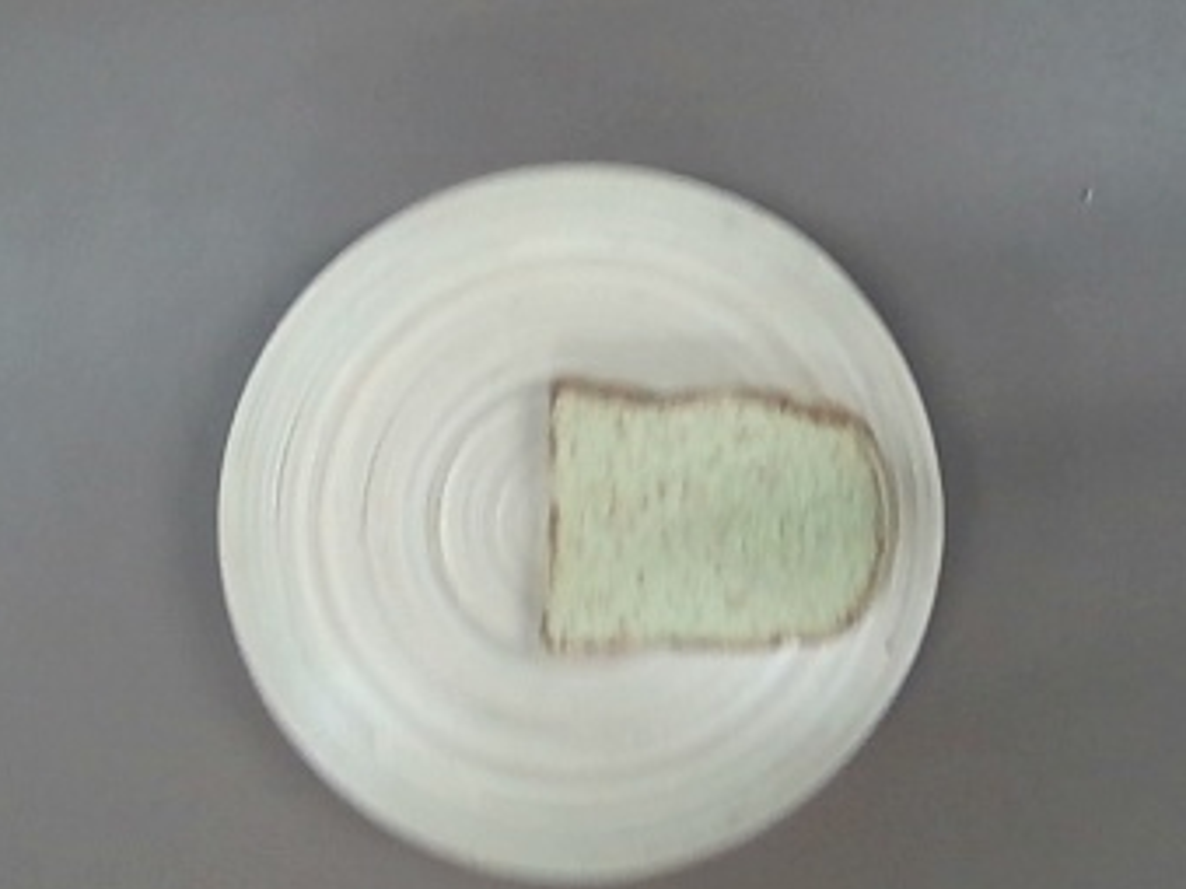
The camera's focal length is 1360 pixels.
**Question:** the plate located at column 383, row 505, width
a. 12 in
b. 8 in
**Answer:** a.

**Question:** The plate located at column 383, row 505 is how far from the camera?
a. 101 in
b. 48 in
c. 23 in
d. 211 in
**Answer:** c.

